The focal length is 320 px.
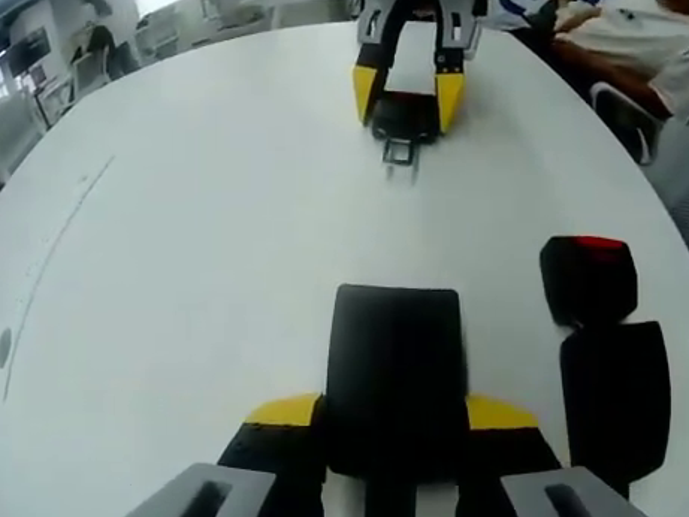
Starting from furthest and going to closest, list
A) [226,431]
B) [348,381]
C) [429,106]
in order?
[429,106], [226,431], [348,381]

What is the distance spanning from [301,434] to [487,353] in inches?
3.73

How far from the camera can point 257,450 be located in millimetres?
73

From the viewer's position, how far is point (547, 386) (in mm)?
118

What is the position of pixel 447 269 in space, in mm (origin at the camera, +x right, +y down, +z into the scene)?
(55, 6, 162)

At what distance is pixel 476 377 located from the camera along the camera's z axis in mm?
128

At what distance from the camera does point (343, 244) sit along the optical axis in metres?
0.180

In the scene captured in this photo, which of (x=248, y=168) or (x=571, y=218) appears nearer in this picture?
(x=571, y=218)

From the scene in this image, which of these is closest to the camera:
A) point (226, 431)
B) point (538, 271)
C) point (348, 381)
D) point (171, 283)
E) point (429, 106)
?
point (348, 381)

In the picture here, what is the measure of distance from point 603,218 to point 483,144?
11.2cm

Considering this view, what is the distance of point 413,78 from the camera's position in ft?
1.019

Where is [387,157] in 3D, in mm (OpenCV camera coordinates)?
(30, -72, 217)

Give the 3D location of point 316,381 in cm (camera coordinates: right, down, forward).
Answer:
(-1.4, 5.6, 13.6)

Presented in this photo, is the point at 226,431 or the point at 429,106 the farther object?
the point at 429,106

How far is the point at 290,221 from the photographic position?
0.195 meters

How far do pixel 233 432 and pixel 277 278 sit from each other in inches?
3.32

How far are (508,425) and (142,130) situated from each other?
0.445m

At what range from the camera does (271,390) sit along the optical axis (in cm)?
13.5

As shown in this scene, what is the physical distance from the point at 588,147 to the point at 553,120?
0.161 feet

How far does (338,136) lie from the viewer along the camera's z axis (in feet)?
0.804

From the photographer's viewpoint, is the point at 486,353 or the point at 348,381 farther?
the point at 486,353

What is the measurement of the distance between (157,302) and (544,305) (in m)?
0.222

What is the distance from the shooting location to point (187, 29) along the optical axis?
7.649 feet
